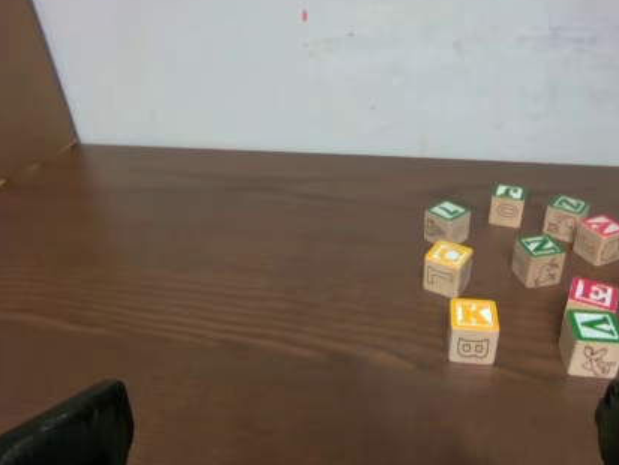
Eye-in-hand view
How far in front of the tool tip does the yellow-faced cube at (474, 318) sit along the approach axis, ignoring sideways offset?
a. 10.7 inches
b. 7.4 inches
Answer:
b.
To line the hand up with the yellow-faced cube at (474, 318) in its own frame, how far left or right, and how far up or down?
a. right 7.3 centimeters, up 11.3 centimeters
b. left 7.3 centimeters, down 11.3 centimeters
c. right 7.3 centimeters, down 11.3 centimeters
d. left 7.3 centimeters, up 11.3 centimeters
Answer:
c.
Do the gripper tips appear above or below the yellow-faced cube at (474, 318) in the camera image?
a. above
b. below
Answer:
b.
